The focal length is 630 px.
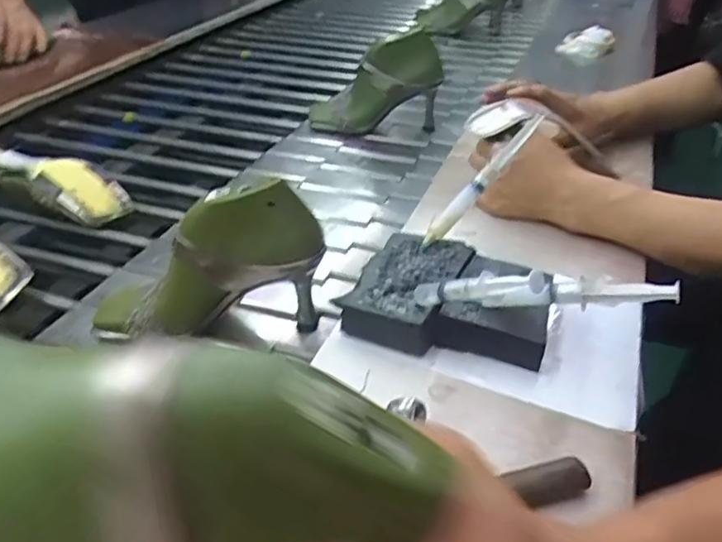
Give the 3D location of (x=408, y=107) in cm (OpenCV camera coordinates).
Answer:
(7.8, -26.3, 101.1)

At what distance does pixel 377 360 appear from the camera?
505 millimetres

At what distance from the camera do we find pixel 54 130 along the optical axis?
108.6 cm

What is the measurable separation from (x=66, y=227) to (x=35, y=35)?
0.58m

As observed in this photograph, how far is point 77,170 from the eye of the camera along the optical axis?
81.5 cm

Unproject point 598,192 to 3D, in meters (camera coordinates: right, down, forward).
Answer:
(0.239, -0.079, 0.614)

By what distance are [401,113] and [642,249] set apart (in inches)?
20.26

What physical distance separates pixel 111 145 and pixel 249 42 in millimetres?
632

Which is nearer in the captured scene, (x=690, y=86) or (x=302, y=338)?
(x=302, y=338)

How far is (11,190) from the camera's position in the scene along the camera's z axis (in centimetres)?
82.0

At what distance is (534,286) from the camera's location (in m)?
0.41

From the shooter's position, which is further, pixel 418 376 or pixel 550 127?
pixel 550 127

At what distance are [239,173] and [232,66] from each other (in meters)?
0.52

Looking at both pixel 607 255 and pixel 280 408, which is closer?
pixel 280 408

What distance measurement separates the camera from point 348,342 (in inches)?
20.58

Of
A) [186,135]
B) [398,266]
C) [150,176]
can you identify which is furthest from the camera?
[186,135]

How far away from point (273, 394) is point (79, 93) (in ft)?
3.94

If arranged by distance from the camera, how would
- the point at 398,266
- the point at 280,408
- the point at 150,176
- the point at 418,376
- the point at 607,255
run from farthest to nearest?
1. the point at 150,176
2. the point at 607,255
3. the point at 398,266
4. the point at 418,376
5. the point at 280,408

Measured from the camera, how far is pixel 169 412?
185 millimetres

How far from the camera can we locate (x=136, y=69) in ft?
4.40

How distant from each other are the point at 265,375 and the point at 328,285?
0.50 metres

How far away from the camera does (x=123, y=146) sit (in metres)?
1.01

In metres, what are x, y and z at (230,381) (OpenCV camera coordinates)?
(-0.038, 0.032, 0.187)
